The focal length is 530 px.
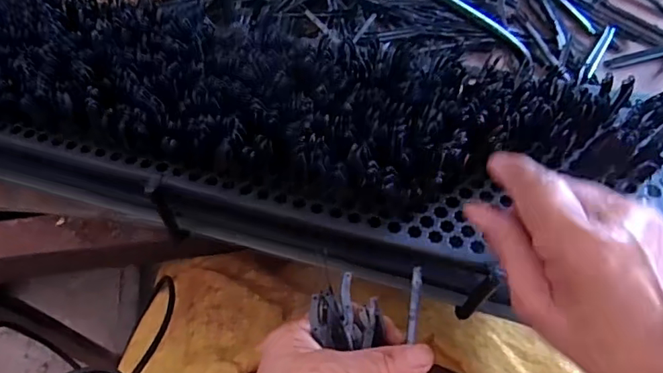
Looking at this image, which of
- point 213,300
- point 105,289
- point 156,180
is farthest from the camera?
point 105,289

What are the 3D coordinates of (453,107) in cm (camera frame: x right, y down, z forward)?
(7.0, -4.6, 31.2)

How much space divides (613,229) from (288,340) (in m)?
0.16

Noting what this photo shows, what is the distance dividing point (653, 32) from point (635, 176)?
26.0 centimetres

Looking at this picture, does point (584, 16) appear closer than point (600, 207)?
No

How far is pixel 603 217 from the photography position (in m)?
0.21

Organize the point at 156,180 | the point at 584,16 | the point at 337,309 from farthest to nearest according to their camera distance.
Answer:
1. the point at 584,16
2. the point at 156,180
3. the point at 337,309

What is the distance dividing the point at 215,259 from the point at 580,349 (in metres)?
0.30

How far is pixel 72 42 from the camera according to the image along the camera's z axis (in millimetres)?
350

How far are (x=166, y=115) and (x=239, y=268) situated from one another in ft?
0.53

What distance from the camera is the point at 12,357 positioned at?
2.859 feet

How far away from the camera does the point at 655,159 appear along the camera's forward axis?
0.31m

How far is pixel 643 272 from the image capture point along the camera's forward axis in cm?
20.4

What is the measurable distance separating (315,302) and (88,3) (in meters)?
0.27

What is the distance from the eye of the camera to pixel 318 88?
321mm

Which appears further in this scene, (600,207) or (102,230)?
(102,230)

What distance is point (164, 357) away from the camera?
37.9 cm

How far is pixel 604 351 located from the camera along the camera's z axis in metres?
0.22

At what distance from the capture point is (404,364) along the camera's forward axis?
10.60 inches

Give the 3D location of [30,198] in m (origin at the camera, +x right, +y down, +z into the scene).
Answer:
(-0.243, 0.010, 0.405)

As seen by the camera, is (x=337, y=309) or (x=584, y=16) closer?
(x=337, y=309)

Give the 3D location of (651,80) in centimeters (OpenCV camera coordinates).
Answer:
(27.1, -9.0, 47.4)

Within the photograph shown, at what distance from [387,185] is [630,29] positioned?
360 millimetres
